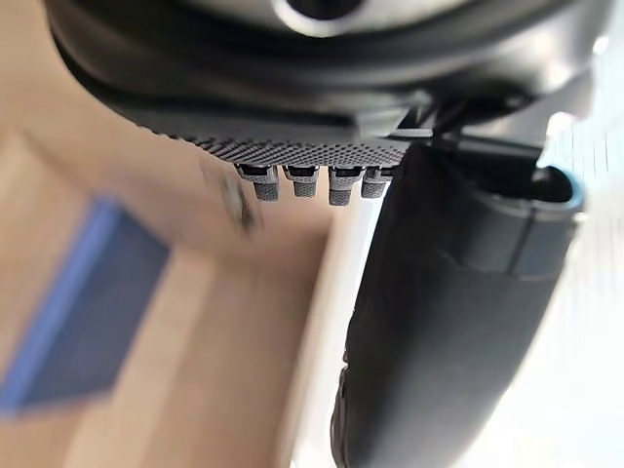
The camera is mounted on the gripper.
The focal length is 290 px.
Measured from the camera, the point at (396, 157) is 7.6 centimetres away.
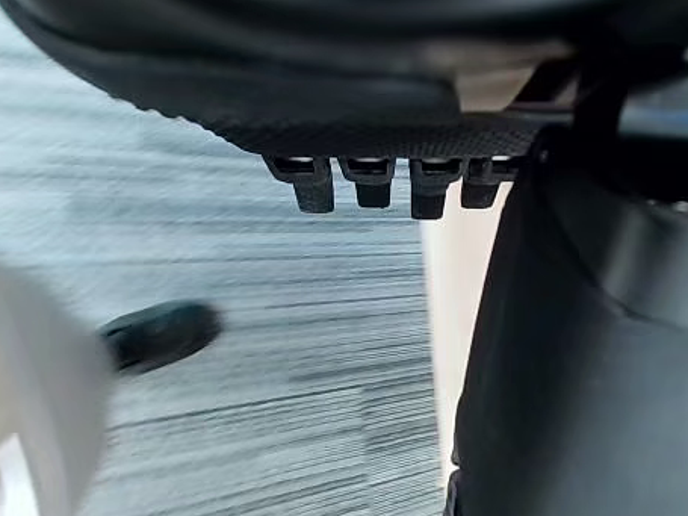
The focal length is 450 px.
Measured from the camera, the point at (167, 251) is 57.3 centimetres away.
